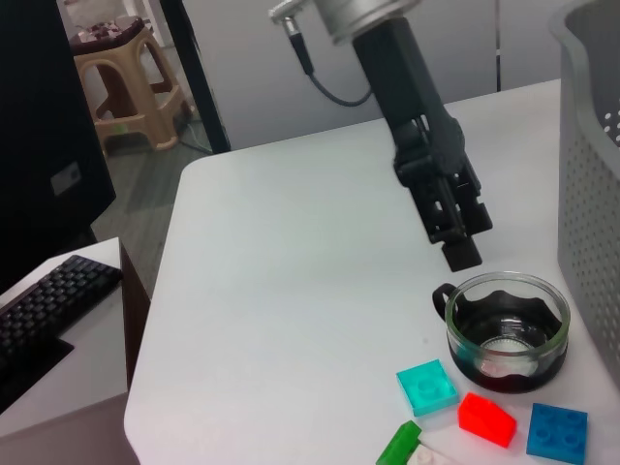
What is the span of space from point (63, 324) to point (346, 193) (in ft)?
1.549

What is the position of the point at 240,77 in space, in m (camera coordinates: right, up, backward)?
(-0.099, 0.211, -0.779)

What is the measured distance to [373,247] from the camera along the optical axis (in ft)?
1.743

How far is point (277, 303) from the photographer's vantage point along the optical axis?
1.641 ft

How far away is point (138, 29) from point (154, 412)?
6.931ft

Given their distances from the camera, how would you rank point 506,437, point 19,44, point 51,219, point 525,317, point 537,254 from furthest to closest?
point 51,219, point 19,44, point 537,254, point 525,317, point 506,437

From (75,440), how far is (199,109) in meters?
0.648

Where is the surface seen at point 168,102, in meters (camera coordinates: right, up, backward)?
(-0.597, 0.542, -2.386)

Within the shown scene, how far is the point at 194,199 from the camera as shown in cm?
66.1

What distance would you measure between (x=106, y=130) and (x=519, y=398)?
2243mm

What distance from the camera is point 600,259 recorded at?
35.2 centimetres

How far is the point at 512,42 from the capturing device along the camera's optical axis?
30.72 inches

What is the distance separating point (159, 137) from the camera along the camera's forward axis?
233.4 centimetres

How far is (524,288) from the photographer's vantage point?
404 mm

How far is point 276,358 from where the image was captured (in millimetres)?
452

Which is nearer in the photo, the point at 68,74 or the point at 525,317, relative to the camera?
the point at 525,317

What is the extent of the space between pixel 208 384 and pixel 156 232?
1.531 m

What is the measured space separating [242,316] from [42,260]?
437 mm

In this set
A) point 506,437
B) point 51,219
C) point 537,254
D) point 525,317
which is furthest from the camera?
point 51,219

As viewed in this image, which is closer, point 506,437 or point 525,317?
point 506,437

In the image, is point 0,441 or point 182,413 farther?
point 0,441

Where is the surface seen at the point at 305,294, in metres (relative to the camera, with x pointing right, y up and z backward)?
(-0.009, -0.050, -0.502)

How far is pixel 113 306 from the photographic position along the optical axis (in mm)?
864
